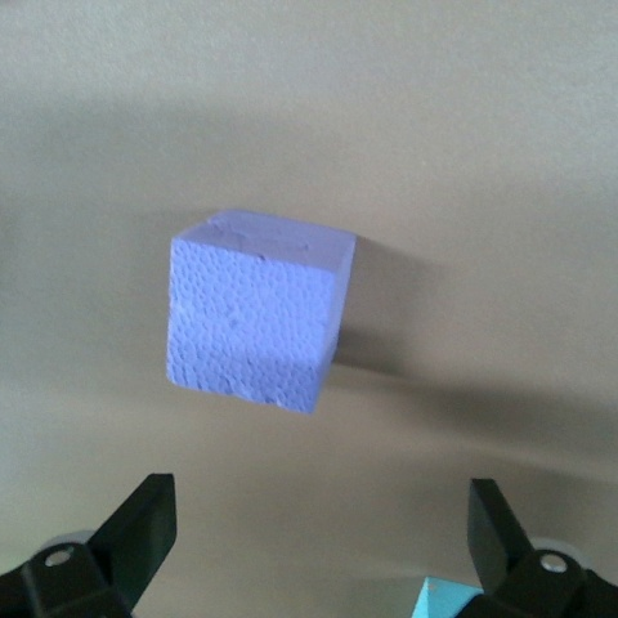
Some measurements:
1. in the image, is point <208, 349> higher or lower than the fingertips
Higher
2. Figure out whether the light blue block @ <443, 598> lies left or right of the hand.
Right
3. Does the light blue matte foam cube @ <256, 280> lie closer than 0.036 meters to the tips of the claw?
No
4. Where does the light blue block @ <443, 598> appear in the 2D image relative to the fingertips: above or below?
Below
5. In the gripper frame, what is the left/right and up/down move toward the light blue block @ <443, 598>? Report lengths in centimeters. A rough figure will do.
Right by 6 centimeters, then down by 12 centimeters
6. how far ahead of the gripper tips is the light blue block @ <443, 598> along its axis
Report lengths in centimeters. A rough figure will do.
12 centimeters
